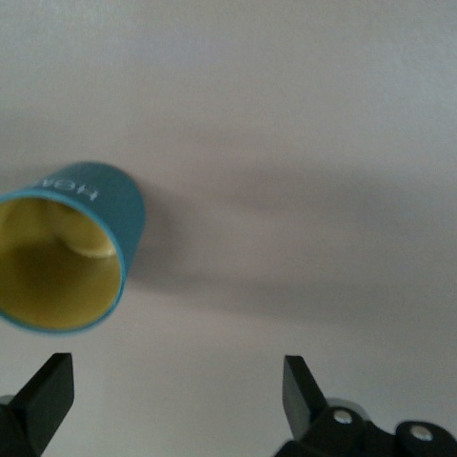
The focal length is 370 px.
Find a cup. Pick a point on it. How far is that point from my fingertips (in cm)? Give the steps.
Where the fingertips would meet: at (181, 364), depth ≈ 16.4 cm
Cup: at (46, 251), depth ≈ 26.1 cm
Forward = object depth - fingertip depth = 26.1 - 16.4 = 9.7 cm
Right of the fingertips ≈ -10.3 cm
Down from the fingertips ≈ -4.4 cm
Total distance = √(forward² + right² + down²) = √(9.7² + (-10.3)² + (-4.4)²) = 14.8 cm
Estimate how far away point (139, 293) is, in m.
0.298
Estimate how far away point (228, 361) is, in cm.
32.1
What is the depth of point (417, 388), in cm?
33.3
